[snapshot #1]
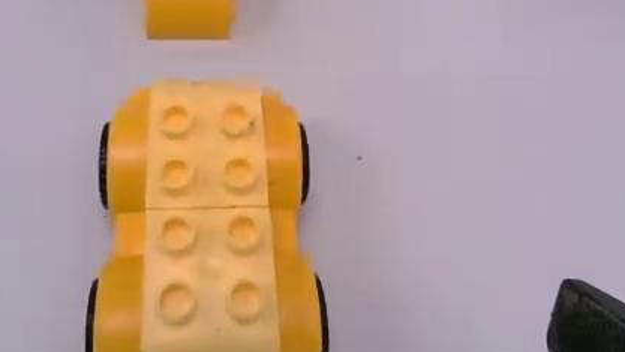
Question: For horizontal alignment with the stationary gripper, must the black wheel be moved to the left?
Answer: Yes

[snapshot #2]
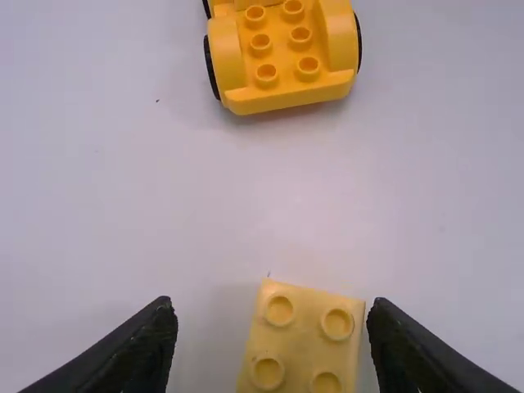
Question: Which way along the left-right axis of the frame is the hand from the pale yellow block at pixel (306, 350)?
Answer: Left

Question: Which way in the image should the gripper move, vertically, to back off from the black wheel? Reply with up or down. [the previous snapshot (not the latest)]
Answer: Up

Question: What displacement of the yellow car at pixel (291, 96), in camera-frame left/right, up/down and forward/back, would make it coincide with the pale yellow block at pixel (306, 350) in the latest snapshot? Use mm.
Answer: Right by 2 mm, then down by 82 mm, then back by 33 mm

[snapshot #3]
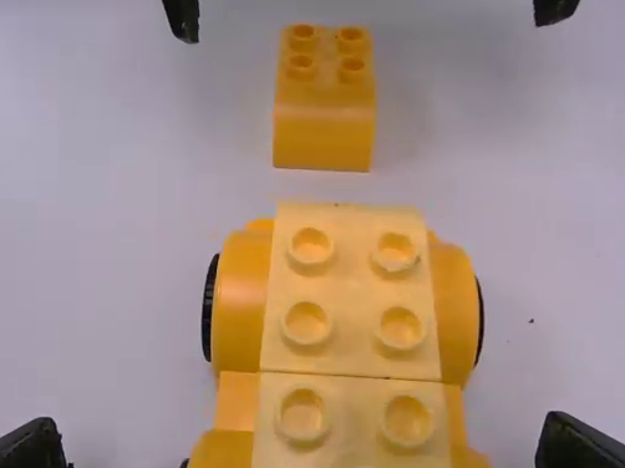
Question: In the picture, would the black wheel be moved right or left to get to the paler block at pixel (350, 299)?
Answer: Right

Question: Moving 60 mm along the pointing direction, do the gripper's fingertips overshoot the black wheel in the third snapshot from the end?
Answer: Yes

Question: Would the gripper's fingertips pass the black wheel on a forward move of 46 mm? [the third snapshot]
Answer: Yes

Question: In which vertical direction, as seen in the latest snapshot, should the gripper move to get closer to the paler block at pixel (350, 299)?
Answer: Up

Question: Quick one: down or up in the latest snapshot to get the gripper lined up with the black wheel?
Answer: Up

